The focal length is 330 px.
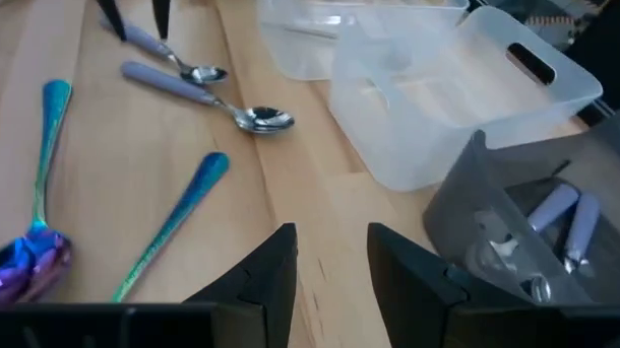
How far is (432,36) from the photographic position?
34.7 centimetres

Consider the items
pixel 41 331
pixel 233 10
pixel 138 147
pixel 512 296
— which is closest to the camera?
pixel 41 331

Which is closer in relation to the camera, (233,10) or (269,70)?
(269,70)

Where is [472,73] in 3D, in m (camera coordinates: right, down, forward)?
(0.197, -0.122, 0.401)

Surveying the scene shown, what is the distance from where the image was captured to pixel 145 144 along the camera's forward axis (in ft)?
0.818

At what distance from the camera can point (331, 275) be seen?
21.5 cm

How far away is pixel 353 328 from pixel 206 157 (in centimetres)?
15.8

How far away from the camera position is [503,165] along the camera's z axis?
254 millimetres

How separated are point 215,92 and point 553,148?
290 mm

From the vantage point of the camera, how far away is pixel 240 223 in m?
0.225

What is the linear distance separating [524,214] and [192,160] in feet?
0.899

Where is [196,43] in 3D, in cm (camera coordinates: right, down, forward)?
(-11.7, -13.5, 33.7)

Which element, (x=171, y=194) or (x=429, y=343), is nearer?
(x=429, y=343)

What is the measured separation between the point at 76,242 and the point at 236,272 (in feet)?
0.593

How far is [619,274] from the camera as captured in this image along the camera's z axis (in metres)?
0.258

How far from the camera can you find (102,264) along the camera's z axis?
7.54 inches

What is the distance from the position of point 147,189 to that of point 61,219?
0.174 ft

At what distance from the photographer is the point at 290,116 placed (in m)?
0.275

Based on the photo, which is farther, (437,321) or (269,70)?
(269,70)

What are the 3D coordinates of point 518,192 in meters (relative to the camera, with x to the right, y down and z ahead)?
(0.184, 0.016, 0.289)

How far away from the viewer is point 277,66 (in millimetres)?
337

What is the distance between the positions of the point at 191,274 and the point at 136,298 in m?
0.032

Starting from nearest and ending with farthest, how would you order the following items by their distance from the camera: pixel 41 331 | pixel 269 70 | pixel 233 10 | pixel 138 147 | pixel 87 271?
pixel 41 331, pixel 87 271, pixel 138 147, pixel 269 70, pixel 233 10
